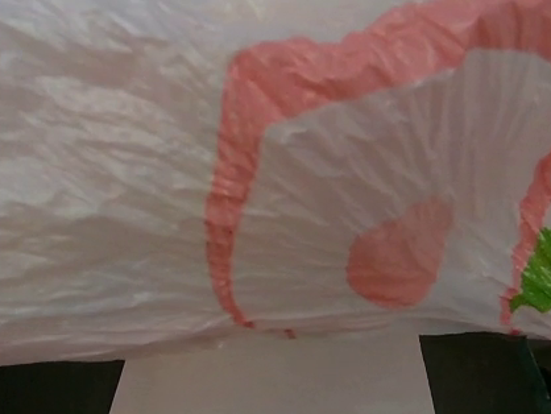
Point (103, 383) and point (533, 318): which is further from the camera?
Point (103, 383), by depth.

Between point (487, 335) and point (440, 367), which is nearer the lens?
Point (487, 335).

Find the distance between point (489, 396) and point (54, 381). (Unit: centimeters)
Best guess: 8.4 cm.

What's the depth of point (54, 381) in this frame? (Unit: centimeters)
Around 10.1 cm.

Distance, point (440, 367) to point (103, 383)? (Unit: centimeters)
It's about 8.3 cm.

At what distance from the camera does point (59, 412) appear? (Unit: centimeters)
That's 10.4 cm.

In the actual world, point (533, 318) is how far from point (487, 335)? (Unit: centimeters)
Straight line: 1.7 cm.

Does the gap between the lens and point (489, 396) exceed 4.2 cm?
Yes.

